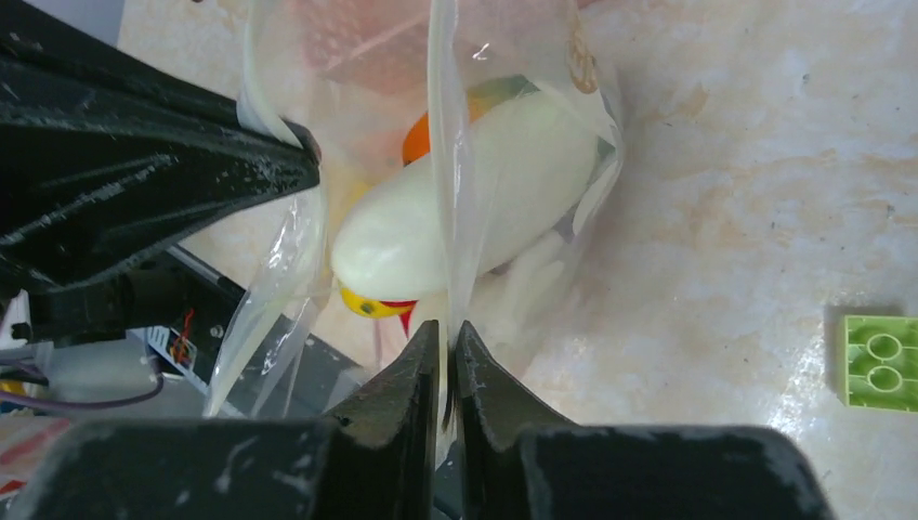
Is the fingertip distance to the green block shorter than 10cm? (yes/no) no
